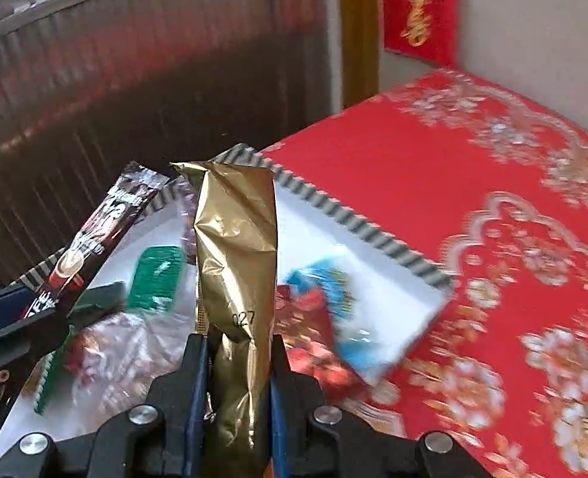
> So how far away from us is the spot at (175,54) in this picture (cm)?
Estimated at 46.0cm.
> How far is the blue-and-white packet located at (334,294) to the green packet located at (156,282) (cm)?
roughly 11.3cm
> What's nearer the camera in this picture, the gold packet located at (236,300) or the table located at (535,217)?
Going with the gold packet.
> Where along the depth axis is the green packet located at (156,282), counting from the camera (cm)?
Its depth is about 22.1cm.
> From where this photo was taken, how far away is the white tray located at (381,276) (cm)?
About 26.0cm from the camera.
> Estimate the camera's range to the spot at (259,325). (in cm)
Looks like 10.2cm.
> Depth estimate for the blue-and-white packet located at (334,294), please. (in cm)
It's 22.2cm away.
